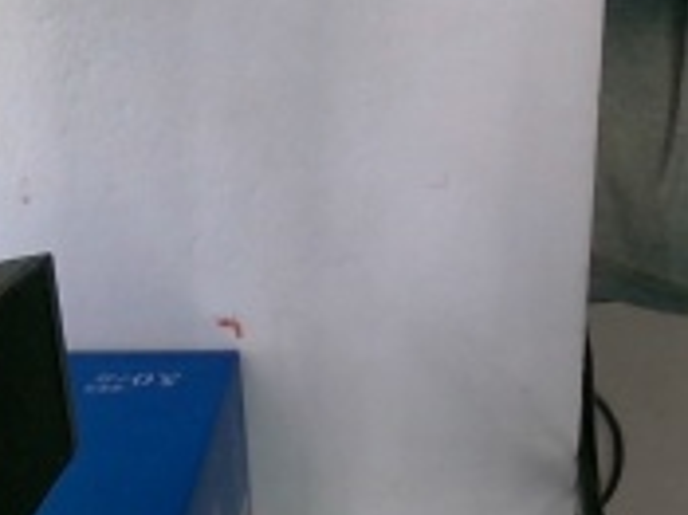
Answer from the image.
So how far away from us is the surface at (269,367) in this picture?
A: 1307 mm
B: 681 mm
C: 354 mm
C
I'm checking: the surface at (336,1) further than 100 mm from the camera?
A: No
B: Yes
B
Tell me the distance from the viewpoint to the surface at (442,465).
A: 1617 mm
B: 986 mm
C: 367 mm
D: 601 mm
C
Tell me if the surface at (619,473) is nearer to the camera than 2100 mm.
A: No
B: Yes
B
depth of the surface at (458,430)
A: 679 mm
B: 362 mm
B
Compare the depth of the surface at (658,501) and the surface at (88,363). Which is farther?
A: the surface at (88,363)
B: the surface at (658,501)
B
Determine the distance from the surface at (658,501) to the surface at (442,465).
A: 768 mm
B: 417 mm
A
